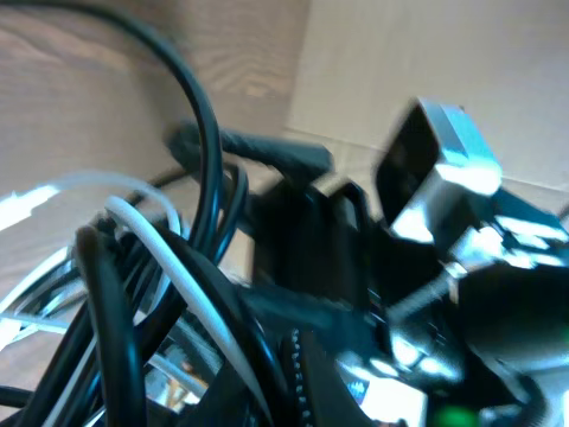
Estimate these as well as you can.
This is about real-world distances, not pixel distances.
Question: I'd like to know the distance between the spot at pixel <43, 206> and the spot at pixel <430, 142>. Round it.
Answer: 12 in

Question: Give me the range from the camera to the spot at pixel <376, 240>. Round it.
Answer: 7 in

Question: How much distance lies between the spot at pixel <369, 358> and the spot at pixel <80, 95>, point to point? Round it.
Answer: 12 in

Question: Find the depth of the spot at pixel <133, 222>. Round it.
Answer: 4 in

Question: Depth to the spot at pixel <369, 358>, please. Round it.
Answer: 6 in

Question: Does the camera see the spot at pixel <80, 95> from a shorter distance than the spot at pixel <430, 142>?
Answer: no

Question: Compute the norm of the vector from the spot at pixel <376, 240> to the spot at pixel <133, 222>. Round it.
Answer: 5 in

